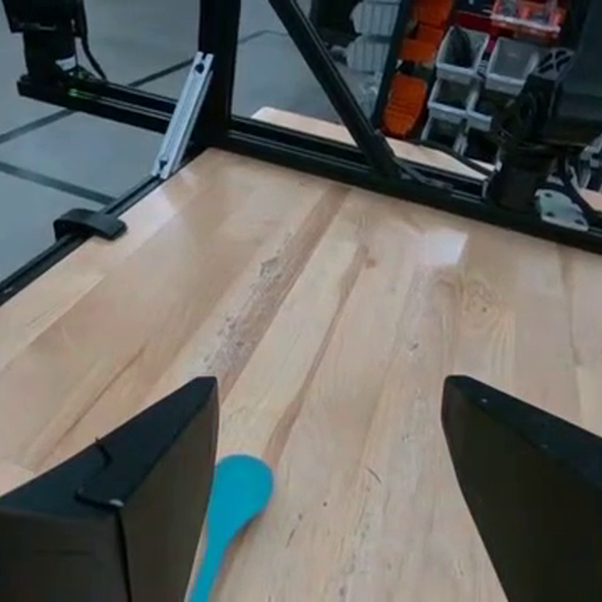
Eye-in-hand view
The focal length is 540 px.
### Looking through the gripper camera, what's the vertical distance between the gripper's aim line and the teal spoon? Give it in centimeters. Answer in JSON. Use signs: + is up.
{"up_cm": -14.4}

### How much lateral travel brings the tool tip in line with the teal spoon? Give it in centimeters. Answer in JSON. Positive means left.
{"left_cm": 3.0}

